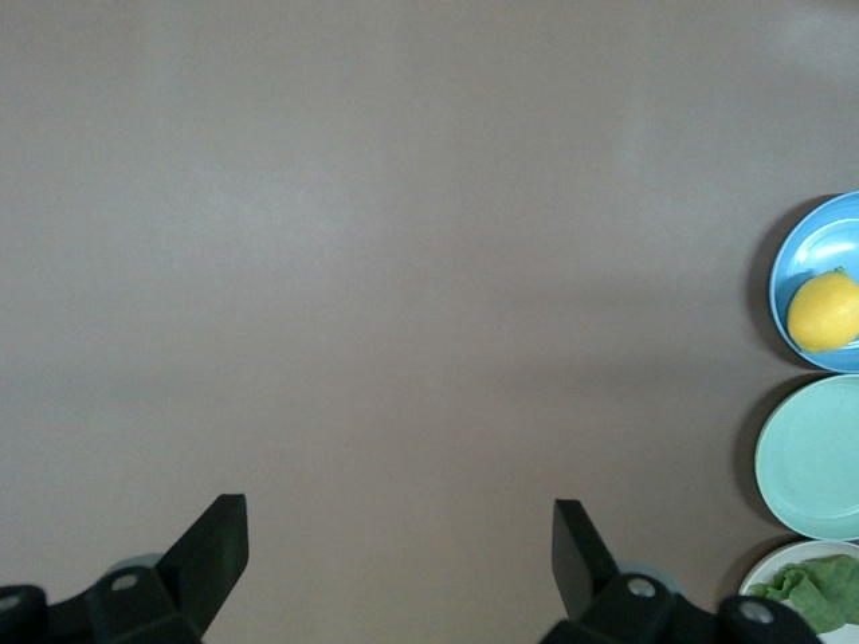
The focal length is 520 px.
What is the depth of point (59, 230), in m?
0.585
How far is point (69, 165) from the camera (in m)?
0.574
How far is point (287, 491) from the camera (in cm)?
62.5
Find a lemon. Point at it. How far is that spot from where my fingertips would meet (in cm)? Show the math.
Where the fingertips would meet: at (401, 524), depth: about 16.4 cm
Lemon: at (823, 311), depth: about 52.5 cm
Ahead = object depth - fingertip depth = 52.5 - 16.4 = 36.1 cm
Right of the fingertips: about 40.7 cm
Down from the fingertips: about -7.8 cm
Total distance = sqrt(ahead^2 + right^2 + down^2) = sqrt(36.1^2 + 40.7^2 + (-7.8)^2) = 55.0 cm
